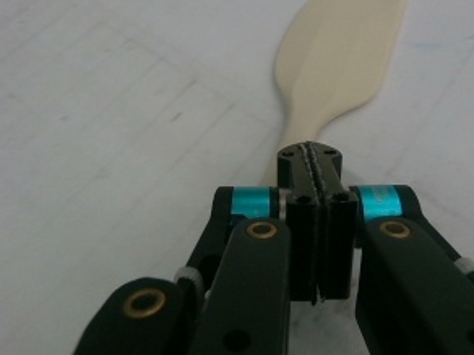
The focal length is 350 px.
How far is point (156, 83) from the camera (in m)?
0.14
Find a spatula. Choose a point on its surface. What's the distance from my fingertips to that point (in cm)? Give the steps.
Where the fingertips would meet: at (296, 180), depth ~ 11.2 cm
Spatula: at (336, 42), depth ~ 14.0 cm
Ahead = object depth - fingertip depth = 14.0 - 11.2 = 2.8 cm
Right of the fingertips ~ 1.8 cm
Down from the fingertips ~ -5.3 cm
Total distance = sqrt(ahead**2 + right**2 + down**2) = sqrt(2.8**2 + 1.8**2 + (-5.3)**2) = 6.3 cm
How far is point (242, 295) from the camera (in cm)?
5.1
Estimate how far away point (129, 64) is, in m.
0.14
